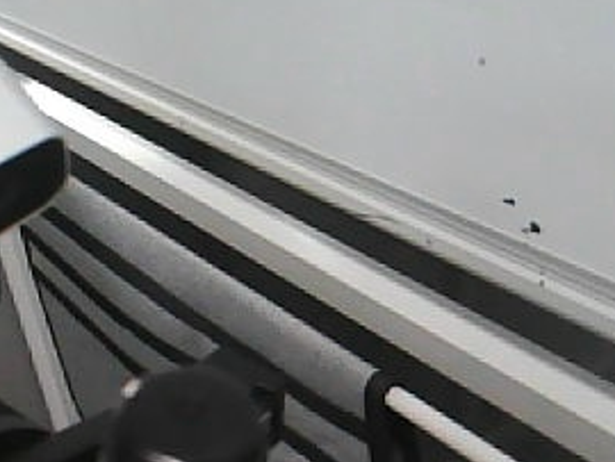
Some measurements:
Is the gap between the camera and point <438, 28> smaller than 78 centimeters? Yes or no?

yes

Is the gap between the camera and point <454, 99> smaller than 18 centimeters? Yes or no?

no

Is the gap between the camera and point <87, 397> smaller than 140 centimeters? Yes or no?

yes

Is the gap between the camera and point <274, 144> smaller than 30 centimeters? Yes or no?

no

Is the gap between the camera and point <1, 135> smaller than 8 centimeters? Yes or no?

no

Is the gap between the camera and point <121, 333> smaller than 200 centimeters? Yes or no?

yes

